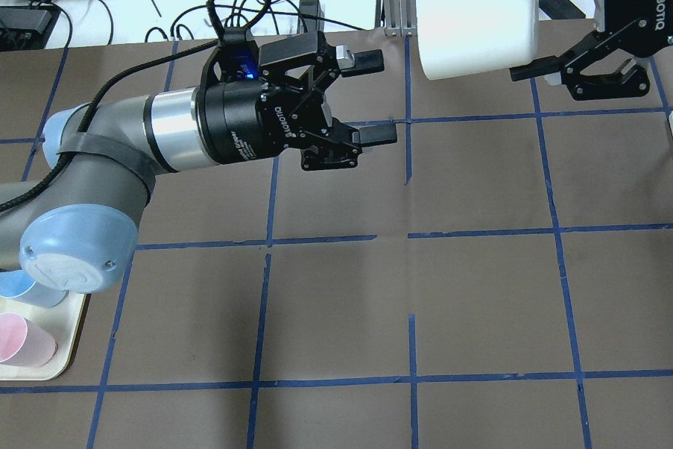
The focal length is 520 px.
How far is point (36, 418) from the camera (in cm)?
79.0
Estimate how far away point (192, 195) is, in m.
0.94
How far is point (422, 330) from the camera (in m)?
0.81
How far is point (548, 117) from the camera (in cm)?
96.3
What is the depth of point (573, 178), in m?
0.91
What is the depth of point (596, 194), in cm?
89.9
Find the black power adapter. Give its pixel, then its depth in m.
(554, 4), 1.157 m
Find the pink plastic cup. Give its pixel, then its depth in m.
(6, 338), 0.807 m
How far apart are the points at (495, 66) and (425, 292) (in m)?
0.48
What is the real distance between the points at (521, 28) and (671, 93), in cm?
73.6
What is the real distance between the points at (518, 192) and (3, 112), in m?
1.03
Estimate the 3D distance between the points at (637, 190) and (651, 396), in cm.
34.7
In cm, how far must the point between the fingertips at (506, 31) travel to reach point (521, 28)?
2.1
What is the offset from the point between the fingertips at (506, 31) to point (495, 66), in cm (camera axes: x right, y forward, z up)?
-0.8, 0.3, -2.6
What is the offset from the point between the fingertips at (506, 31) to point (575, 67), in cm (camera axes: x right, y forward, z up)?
5.4, -0.1, -2.8
